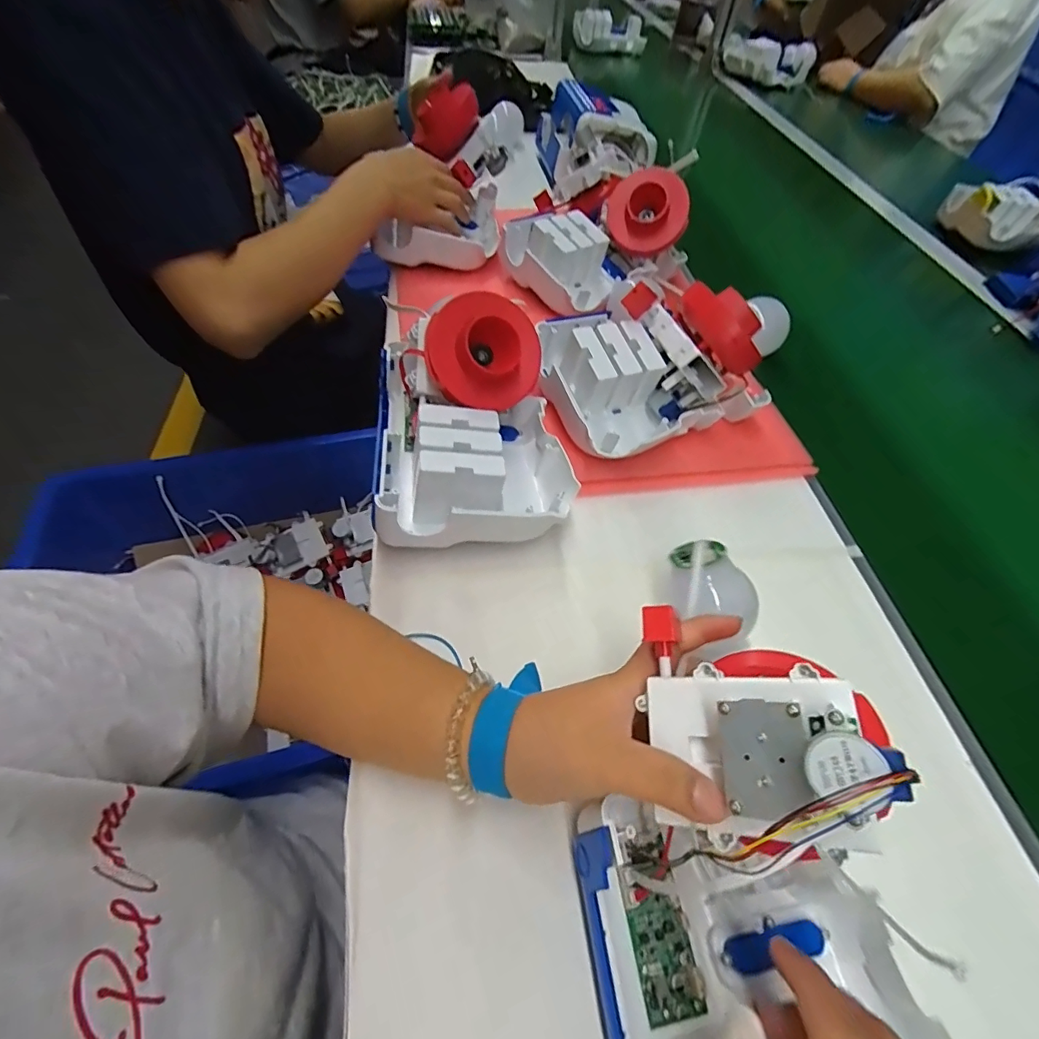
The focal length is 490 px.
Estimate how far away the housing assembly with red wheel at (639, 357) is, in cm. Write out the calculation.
Edge pixels: (536, 330), (767, 330)
True span ≈ 20.7 cm
Span in pixels = 767 - 536 = 231 px
Depth = focal length * true span / span in pixels = 490 * 20.7 / 231 = 43.9 cm
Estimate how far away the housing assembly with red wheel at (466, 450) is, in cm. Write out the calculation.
Edge pixels: (428, 318), (428, 549)
True span ≈ 17.4 cm
Span in pixels = 549 - 318 = 231 px
Depth = focal length * true span / span in pixels = 490 * 17.4 / 231 = 36.9 cm
